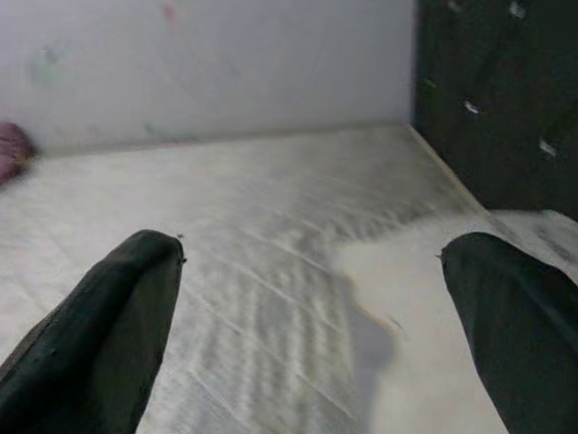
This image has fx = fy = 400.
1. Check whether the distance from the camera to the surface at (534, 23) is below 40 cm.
no
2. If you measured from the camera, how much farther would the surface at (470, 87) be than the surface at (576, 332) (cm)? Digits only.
74.6
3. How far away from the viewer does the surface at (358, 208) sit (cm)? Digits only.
84.8
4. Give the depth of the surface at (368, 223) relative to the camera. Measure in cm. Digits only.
79.3
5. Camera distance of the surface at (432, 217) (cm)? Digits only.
78.9
